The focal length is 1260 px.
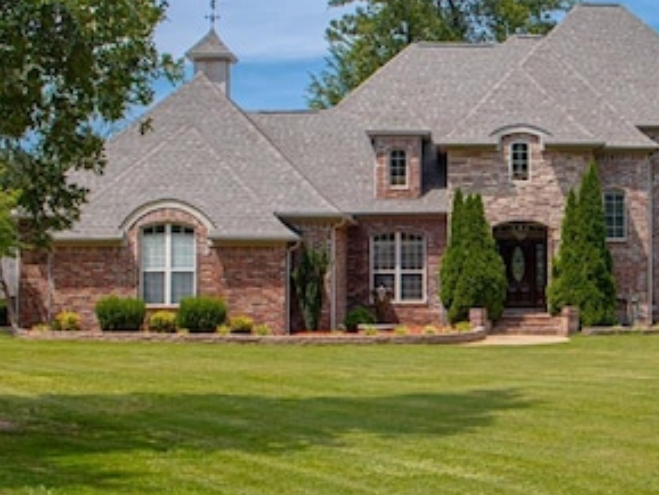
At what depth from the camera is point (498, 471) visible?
10500 millimetres

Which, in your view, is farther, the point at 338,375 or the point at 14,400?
the point at 338,375

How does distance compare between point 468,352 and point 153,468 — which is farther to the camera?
point 468,352

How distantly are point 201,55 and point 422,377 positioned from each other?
19.0 meters

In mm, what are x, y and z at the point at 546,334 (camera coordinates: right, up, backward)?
(5323, -2136, -30649)

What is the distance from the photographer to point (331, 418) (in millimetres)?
14331

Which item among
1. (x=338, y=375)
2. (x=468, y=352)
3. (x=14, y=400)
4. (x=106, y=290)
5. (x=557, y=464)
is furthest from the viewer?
(x=106, y=290)

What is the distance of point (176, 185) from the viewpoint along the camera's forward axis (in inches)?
1203

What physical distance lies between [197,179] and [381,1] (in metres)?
18.0

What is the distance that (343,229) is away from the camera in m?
32.4

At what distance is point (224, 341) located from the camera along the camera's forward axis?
28.1 meters

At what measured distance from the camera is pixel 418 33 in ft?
152

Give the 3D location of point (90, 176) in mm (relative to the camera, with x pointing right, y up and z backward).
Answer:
(-6045, 1804, -32909)

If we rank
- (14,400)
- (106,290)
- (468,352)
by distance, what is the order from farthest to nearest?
1. (106,290)
2. (468,352)
3. (14,400)

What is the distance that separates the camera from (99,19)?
12.2 meters

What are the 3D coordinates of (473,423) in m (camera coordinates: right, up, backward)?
(1.58, -1.93, -13.77)

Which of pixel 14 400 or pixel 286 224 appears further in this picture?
pixel 286 224

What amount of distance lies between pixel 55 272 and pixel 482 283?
1016 centimetres

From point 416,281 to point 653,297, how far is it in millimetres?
6443

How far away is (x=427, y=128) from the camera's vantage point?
109 ft

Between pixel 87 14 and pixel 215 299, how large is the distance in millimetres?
17243

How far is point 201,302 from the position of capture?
2877 centimetres

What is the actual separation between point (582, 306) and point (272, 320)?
766 cm
